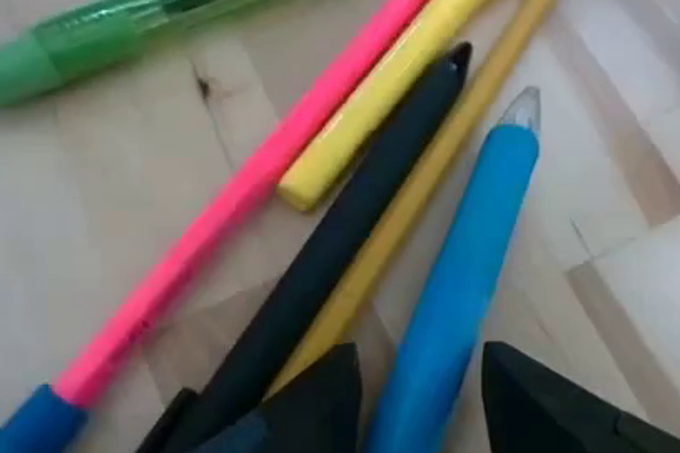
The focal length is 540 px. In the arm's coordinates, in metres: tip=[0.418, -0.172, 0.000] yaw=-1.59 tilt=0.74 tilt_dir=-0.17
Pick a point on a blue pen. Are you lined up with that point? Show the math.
Blue pen: at (461, 288)
Going straight down, the gripper lands at: (422, 370)
Gap right in the image ≈ 0.007 m
Gap up in the image ≈ 0.015 m
Image right, in the arm's axes = (cos(yaw), sin(yaw)) = (cos(-1.59), sin(-1.59)) = (-0.019, -1.000)
Image up, in the arm's axes = (-sin(yaw), cos(yaw)) = (1.000, -0.019)
Move = gap right × image right + gap up × image up = 0.007 × (-0.019, -1.000) + 0.015 × (1.000, -0.019) = (0.015, -0.007) m
Target = tip + move = (0.418, -0.172) + (0.015, -0.007) = (0.433, -0.179) m
Length of the move = √(0.015² + (-0.007)²) = 0.017 m
Lined up (within 0.02 m)? 0.017 < 0.02, so yes
